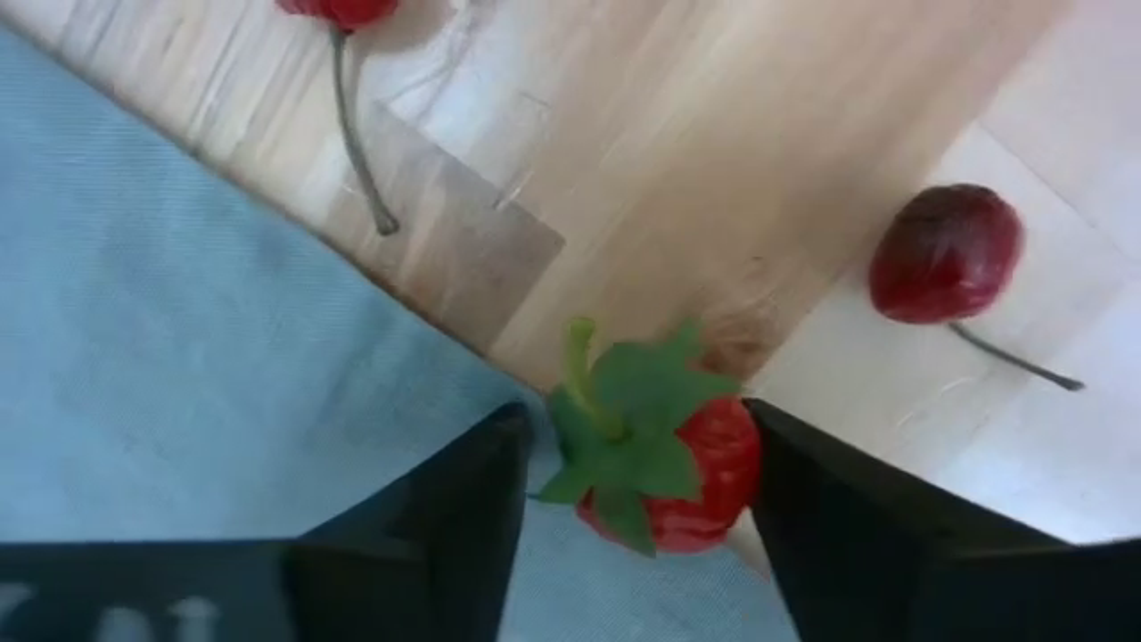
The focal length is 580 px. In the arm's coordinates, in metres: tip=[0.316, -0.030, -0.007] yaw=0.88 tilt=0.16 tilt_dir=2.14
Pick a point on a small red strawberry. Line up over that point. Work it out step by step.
Small red strawberry: at (660, 437)
Where the gripper would land: (629, 427)
Offset right in the picture ≈ 0.003 m
Offset up in the picture ≈ 0.005 m
Picture right, in the arm's axes = (cos(yaw), sin(yaw)) = (cos(0.88), sin(0.88)) = (0.637, 0.771)
Picture up, in the arm's axes = (-sin(yaw), cos(yaw)) = (-0.771, 0.637)
Move = offset right · picture right + offset up · picture up = 0.003 · (0.637, 0.771) + 0.005 · (-0.771, 0.637) = (-0.002, 0.005) m
New position = tip + move = (0.316, -0.030) + (-0.002, 0.005) = (0.314, -0.025) m
Distance to move = √((-0.002)² + 0.005²) = 0.005 m
Lined up to begin with (within 0.02 m)? 0.005 < 0.02, so yes
